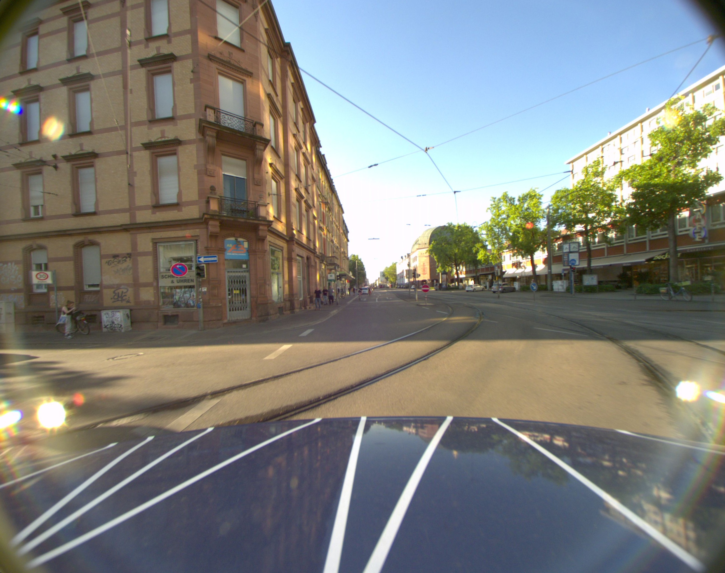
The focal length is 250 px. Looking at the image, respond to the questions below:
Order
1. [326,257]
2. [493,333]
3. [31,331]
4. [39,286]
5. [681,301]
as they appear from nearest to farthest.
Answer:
[493,333]
[39,286]
[31,331]
[681,301]
[326,257]

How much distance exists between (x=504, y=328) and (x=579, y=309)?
821 cm

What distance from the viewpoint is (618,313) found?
12.1 metres

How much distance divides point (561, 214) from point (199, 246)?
43455 millimetres

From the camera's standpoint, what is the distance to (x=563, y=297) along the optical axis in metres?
25.2

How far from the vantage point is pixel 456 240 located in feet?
216

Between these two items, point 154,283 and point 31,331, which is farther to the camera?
point 31,331

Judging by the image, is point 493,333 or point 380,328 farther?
point 380,328

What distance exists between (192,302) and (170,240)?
2.98m

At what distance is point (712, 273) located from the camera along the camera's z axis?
2195 cm

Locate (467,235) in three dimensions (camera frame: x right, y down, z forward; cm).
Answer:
(2573, -1345, 6327)

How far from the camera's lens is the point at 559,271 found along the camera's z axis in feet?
121

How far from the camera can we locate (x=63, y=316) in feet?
35.8

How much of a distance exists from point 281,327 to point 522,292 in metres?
37.3

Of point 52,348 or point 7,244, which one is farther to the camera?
point 7,244

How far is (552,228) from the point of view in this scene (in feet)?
96.2

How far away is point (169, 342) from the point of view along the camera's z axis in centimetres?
1002

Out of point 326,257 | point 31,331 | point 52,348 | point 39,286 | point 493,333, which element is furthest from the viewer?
point 326,257

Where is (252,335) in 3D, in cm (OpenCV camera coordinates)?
(-453, 186, 1034)

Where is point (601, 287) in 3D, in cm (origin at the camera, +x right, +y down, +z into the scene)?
(2497, -22, 2678)

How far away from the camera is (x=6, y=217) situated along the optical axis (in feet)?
43.0

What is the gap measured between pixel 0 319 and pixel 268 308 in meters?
13.4

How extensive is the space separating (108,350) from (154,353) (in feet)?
8.69
